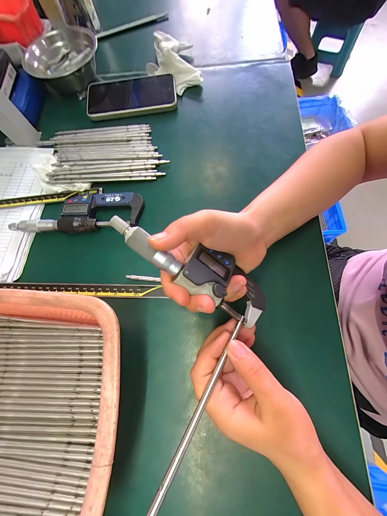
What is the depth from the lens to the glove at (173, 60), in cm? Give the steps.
Opposite edges: (154, 31), (201, 84)
Actual size across the view ~ 12.8 cm
Size in pixels = sqrt((201 - 154)**2 + (84 - 31)**2) = 71 px
Focal length ~ 210 px
Depth = focal length * actual size / size in pixels = 210 * 12.8 / 71 = 37.9 cm
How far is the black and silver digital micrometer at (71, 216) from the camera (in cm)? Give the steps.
Opposite edges: (8, 225), (143, 209)
Actual size across the view ~ 19.1 cm
Size in pixels = sqrt((143 - 8)**2 + (225 - 209)**2) = 136 px
Depth = focal length * actual size / size in pixels = 210 * 19.1 / 136 = 29.5 cm
